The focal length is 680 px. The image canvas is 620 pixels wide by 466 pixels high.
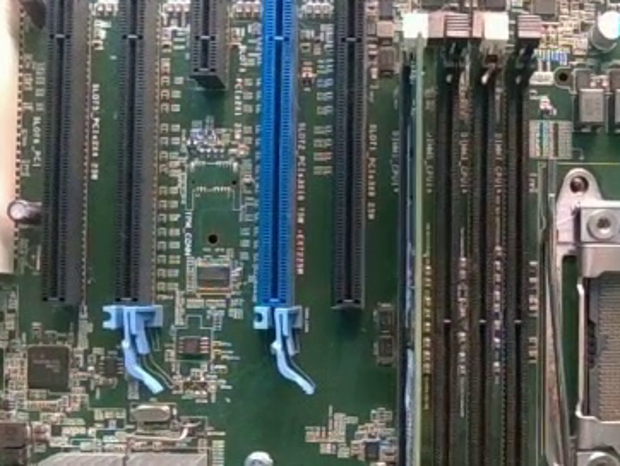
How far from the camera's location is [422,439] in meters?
0.187

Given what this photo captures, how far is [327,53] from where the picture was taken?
8.14 inches

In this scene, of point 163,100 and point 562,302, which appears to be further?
point 163,100

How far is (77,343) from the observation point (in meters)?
0.204

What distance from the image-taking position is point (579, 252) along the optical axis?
18.6 cm

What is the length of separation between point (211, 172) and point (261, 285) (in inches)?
1.52

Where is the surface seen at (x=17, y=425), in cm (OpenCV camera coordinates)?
(-8.4, 5.6, 20.1)

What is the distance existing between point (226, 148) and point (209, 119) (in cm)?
1.0

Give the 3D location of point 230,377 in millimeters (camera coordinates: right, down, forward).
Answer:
(-23, 42, 198)

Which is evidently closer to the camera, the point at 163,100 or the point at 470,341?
the point at 470,341

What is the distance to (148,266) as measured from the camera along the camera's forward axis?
0.655 feet

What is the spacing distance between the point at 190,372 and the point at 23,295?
54 mm

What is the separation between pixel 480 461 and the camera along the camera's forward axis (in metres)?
0.185

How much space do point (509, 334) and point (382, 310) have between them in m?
0.037

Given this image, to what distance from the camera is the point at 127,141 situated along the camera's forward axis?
20.1cm

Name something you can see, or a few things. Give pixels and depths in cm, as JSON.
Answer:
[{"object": "ram", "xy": [413, 302], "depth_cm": 17.4}]

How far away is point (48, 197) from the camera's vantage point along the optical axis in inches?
7.89
